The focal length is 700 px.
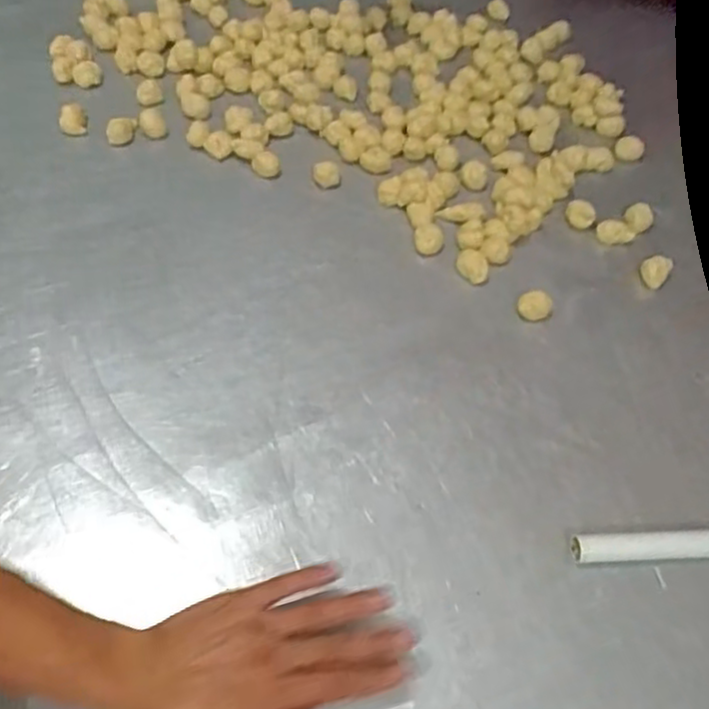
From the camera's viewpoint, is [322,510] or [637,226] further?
[637,226]

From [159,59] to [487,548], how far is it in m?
0.719

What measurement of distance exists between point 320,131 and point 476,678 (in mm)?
618

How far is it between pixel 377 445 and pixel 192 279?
0.838ft

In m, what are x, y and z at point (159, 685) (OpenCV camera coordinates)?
(-0.124, 0.210, 0.446)

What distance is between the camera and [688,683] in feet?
1.733

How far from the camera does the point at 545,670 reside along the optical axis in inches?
20.58

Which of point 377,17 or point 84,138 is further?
point 377,17

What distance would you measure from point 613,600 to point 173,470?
371mm

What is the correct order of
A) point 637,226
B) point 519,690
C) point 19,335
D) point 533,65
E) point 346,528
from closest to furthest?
point 519,690
point 346,528
point 19,335
point 637,226
point 533,65

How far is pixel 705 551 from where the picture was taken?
582 millimetres

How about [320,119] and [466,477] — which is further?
[320,119]

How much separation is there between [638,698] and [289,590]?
0.885ft

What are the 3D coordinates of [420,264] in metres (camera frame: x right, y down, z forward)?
(0.070, -0.096, 0.742)

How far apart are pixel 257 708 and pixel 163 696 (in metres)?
0.060

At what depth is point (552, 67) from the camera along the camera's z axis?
938mm

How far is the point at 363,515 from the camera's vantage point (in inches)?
22.98

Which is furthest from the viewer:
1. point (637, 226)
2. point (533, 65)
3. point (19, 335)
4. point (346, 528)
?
point (533, 65)

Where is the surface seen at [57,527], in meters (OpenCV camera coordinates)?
(-0.233, 0.136, 0.550)

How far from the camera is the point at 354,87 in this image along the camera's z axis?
893 millimetres

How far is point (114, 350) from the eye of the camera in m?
0.639

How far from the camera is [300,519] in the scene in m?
0.576

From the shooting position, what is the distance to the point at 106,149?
796mm
